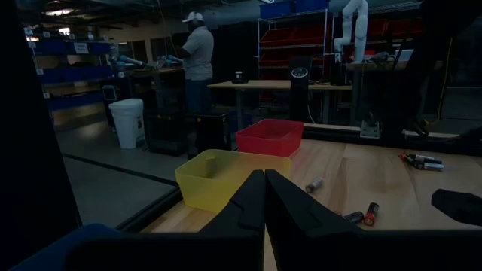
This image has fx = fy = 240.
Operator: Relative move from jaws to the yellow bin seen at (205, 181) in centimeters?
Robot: left 7, down 15, forward 25
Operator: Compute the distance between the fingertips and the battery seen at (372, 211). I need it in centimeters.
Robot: 35
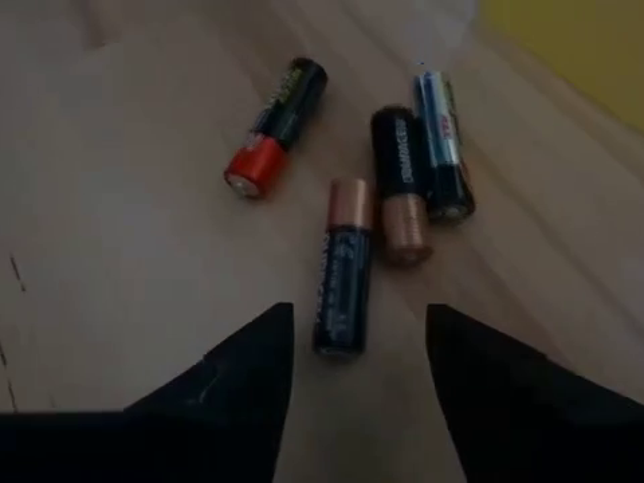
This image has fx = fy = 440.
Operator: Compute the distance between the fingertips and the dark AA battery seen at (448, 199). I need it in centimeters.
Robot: 4
